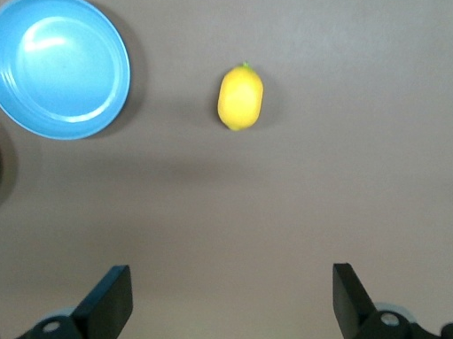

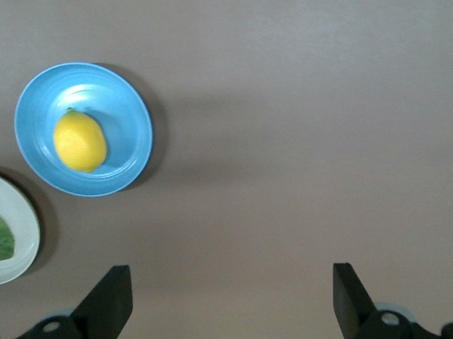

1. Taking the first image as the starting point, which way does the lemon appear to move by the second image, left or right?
Left
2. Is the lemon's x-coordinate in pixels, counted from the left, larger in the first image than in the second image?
Yes
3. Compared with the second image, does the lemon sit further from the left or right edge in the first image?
Left
